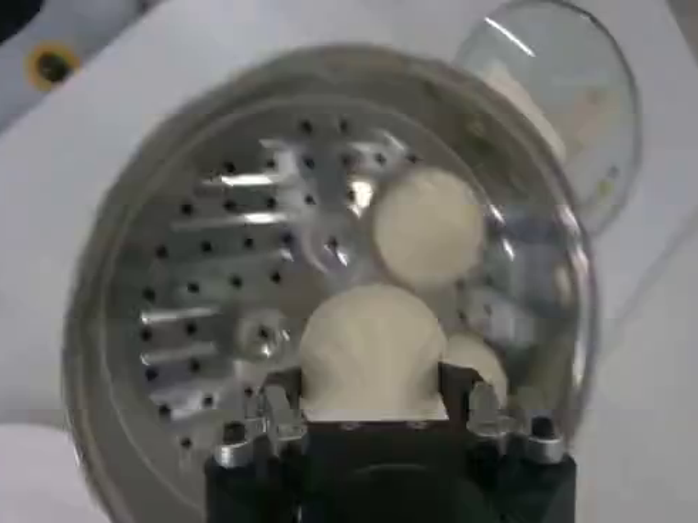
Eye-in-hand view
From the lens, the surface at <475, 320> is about 33.7 centimeters away.
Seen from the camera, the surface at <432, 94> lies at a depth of 27.3 centimeters.
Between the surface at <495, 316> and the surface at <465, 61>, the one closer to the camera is the surface at <495, 316>.
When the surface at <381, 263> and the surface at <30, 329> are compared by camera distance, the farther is the surface at <30, 329>.
